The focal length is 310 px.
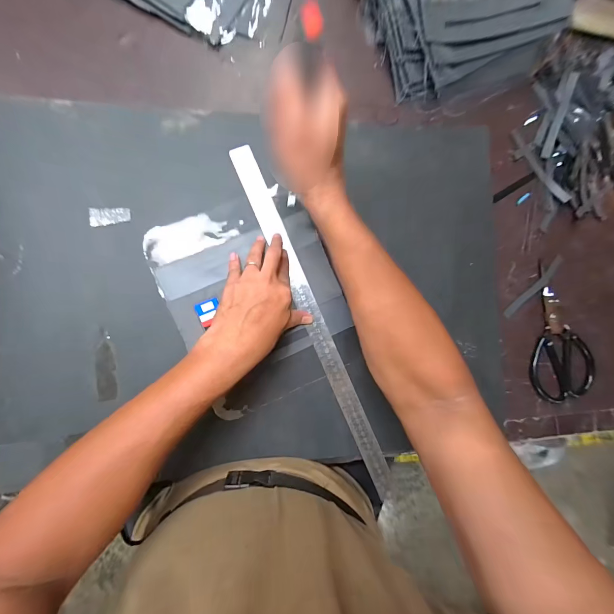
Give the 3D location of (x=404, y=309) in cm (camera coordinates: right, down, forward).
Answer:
(10.0, 0.4, 31.1)

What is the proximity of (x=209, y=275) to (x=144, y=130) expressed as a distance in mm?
203

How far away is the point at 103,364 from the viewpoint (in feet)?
1.276

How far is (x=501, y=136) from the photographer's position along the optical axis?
0.492 meters

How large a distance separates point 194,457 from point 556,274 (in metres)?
0.599

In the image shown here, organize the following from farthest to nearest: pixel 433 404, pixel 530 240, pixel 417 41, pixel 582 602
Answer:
pixel 530 240, pixel 417 41, pixel 433 404, pixel 582 602

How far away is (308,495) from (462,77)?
60.6 cm

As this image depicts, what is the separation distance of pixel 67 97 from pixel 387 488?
0.675 metres

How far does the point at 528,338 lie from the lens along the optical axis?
18.44 inches

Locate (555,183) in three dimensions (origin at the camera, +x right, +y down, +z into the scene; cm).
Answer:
(39.7, -19.5, 48.8)

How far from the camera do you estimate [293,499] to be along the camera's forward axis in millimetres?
329

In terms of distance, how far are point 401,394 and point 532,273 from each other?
32.7cm

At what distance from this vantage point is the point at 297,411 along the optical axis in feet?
1.383

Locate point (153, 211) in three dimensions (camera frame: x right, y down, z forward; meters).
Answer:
(-0.201, -0.124, 0.411)

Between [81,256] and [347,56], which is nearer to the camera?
[81,256]

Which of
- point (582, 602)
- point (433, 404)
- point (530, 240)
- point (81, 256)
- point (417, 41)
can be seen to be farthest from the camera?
point (530, 240)

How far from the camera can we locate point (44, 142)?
392 mm

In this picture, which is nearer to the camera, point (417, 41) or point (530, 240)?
point (417, 41)

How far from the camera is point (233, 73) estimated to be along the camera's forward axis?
43.9 cm

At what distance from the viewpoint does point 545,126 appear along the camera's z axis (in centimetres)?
49.5

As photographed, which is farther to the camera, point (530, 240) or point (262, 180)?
point (530, 240)

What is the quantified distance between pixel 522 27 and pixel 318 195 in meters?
0.431

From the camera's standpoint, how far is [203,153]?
1.375 ft
